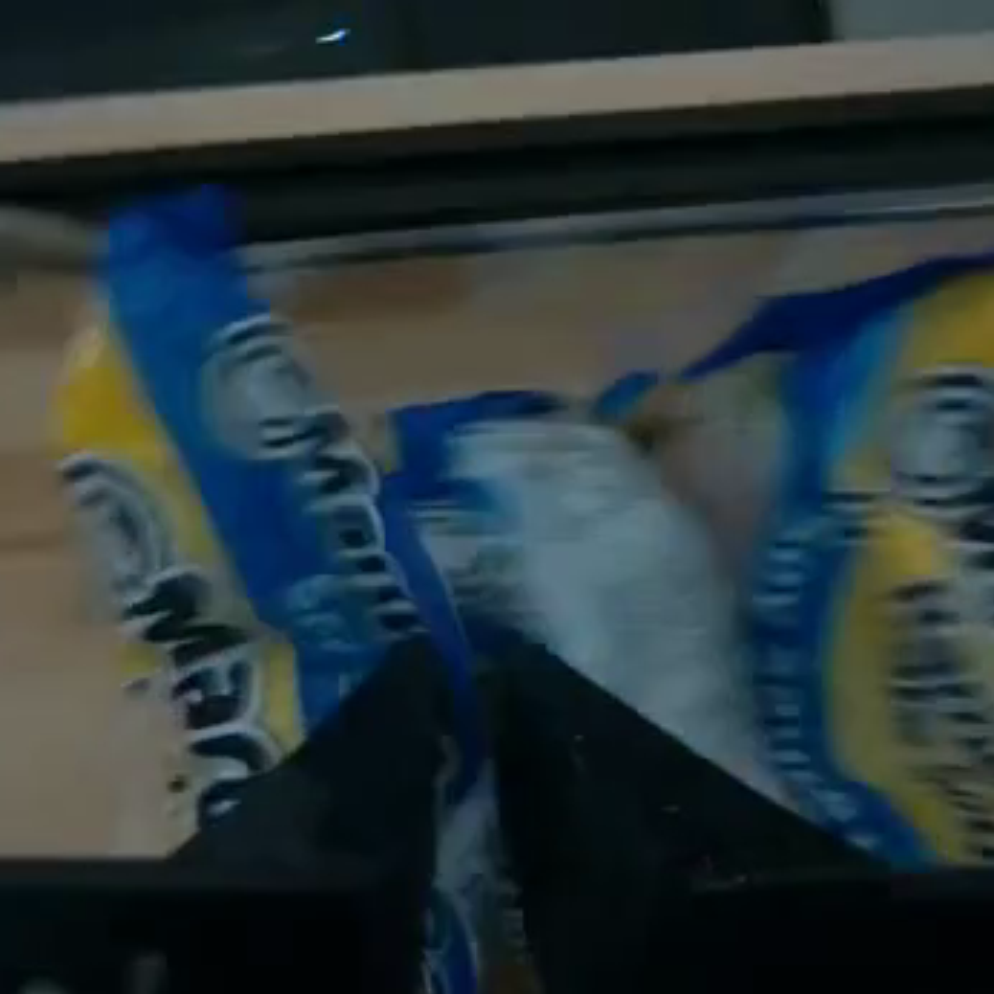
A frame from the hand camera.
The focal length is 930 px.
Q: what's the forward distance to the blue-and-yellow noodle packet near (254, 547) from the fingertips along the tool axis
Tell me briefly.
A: Looks like 2.6 cm.
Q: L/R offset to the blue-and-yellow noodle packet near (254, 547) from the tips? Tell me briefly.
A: Roughly 3.0 cm left.
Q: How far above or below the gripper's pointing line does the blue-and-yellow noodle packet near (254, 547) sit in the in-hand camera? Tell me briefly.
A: Estimate: 0.8 cm up.
